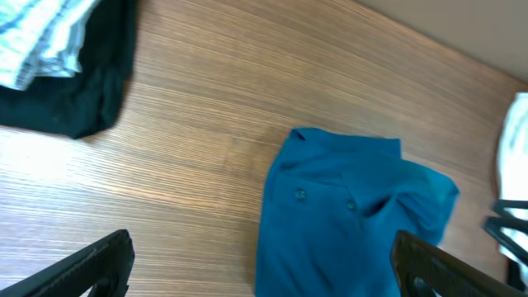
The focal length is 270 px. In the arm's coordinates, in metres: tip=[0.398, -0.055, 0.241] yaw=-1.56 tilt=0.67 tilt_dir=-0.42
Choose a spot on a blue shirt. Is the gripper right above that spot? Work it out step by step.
Blue shirt: at (349, 194)
Going straight down, the gripper lands at: (197, 203)
Gap right in the picture ≈ 0.210 m
Gap up in the picture ≈ 0.012 m
Picture right, in the arm's axes = (cos(yaw), sin(yaw)) = (cos(-1.56), sin(-1.56)) = (0.011, -1.000)
Picture up, in the arm's axes = (-sin(yaw), cos(yaw)) = (1.000, 0.011)
Move = gap right × picture right + gap up × picture up = 0.210 × (0.011, -1.000) + 0.012 × (1.000, 0.011) = (0.014, -0.210) m
Goal = tip + move = (0.398, -0.055) + (0.014, -0.210) = (0.412, -0.265) m
Length of the move = √(0.014² + (-0.210)²) = 0.210 m
Lined up (within 0.02 m)? 0.210 ≥ 0.02, so no
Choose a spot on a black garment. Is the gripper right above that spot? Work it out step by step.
Black garment: at (68, 106)
Going straight down, the gripper lands at: (197, 203)
Gap right in the picture ≈ -0.138 m
Gap up in the picture ≈ 0.099 m
Picture right, in the arm's axes = (cos(yaw), sin(yaw)) = (cos(-1.56), sin(-1.56)) = (0.011, -1.000)
Picture up, in the arm's axes = (-sin(yaw), cos(yaw)) = (1.000, 0.011)
Move = gap right × picture right + gap up × picture up = -0.138 × (0.011, -1.000) + 0.099 × (1.000, 0.011) = (0.097, 0.139) m
Goal = tip + move = (0.398, -0.055) + (0.097, 0.139) = (0.495, 0.084) m
Length of the move = √(0.097² + 0.139²) = 0.169 m
Lined up (within 0.02 m)? 0.169 ≥ 0.02, so no
